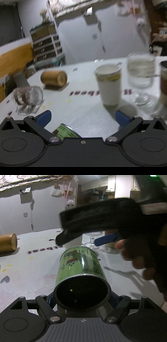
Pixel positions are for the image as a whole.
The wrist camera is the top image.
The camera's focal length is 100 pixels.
Input: Width across the white paper cup seen at (x=109, y=85), please.
A) 56 mm B) 33 mm
Output: A
Input: What's the overall length of the white paper cup seen at (x=109, y=85)?
A) 400 mm B) 112 mm C) 211 mm
Output: B
Input: What depth would a depth sensor at the camera report for the white paper cup seen at (x=109, y=85)?
A) 46 mm B) 100 mm C) 21 mm D) 219 mm
Output: D
Input: depth from camera for the tan cup seen at (x=54, y=78)
A) 404 mm B) 250 mm
Output: A
